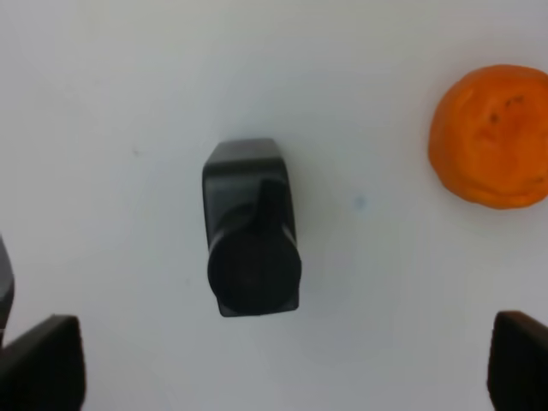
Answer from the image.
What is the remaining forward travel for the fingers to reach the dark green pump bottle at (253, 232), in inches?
2.3in
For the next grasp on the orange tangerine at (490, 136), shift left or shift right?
Right
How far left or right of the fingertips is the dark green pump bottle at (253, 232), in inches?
Left 0.5in
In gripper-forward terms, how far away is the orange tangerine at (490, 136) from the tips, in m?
0.144m
